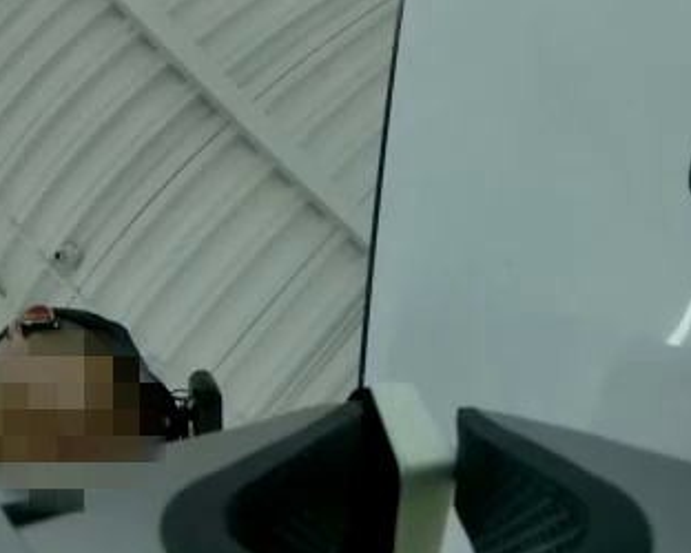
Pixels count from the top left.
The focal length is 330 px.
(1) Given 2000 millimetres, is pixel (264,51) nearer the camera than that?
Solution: yes
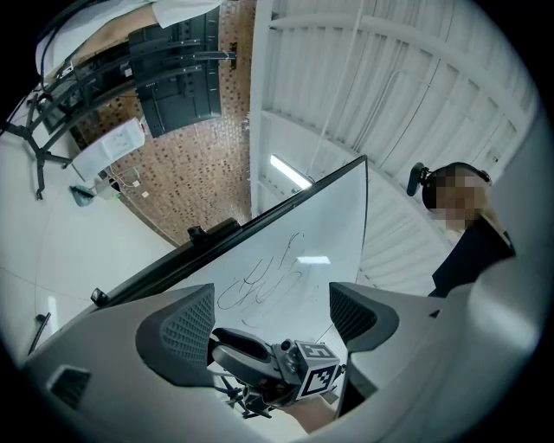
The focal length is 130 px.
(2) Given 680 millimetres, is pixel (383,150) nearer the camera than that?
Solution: no
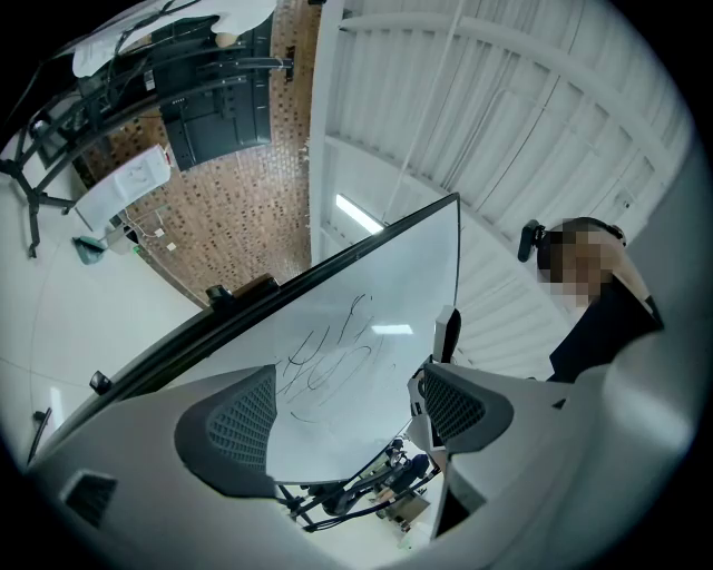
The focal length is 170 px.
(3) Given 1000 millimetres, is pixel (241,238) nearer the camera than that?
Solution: no
